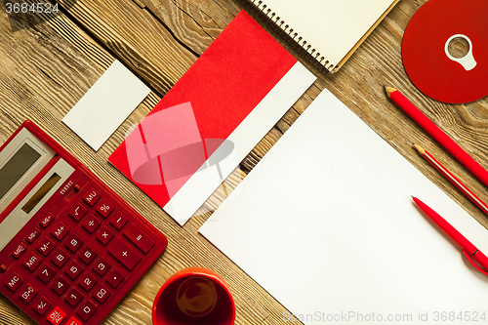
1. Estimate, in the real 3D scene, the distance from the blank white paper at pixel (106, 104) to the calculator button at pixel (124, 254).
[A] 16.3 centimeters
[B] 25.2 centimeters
[A] 16.3 centimeters
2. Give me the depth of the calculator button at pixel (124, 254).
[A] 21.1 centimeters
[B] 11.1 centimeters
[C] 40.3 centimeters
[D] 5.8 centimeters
[C] 40.3 centimeters
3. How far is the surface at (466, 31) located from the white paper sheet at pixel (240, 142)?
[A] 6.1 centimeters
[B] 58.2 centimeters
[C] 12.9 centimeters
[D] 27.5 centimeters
[D] 27.5 centimeters
